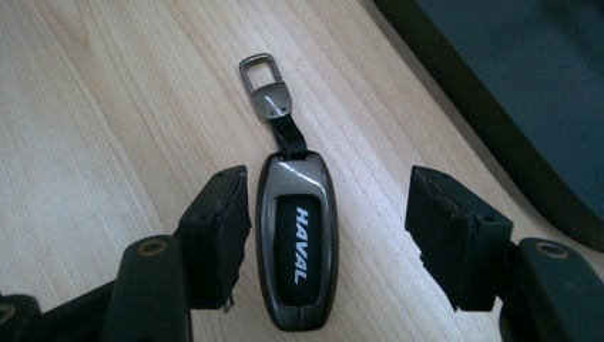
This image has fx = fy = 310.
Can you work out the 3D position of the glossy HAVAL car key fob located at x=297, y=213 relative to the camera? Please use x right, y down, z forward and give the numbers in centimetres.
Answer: (-0.2, 2.1, 15.3)
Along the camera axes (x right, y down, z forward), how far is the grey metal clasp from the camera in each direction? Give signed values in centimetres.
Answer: (-1.7, -4.1, 17.3)
